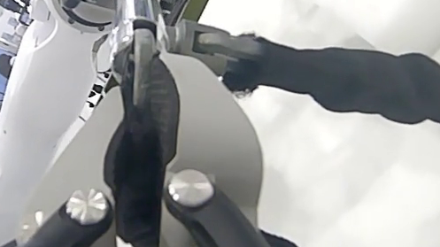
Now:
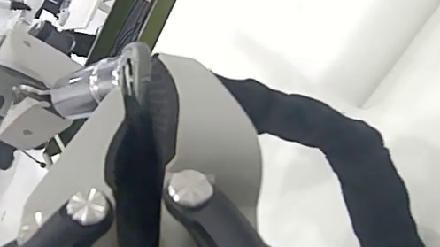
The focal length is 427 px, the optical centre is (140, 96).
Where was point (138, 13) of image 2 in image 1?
out of view
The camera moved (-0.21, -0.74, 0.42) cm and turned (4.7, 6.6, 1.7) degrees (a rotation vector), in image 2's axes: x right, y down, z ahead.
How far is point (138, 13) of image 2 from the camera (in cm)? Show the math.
Match in image 1: out of view, so can't triangulate
Depth ≈ 99.9 cm
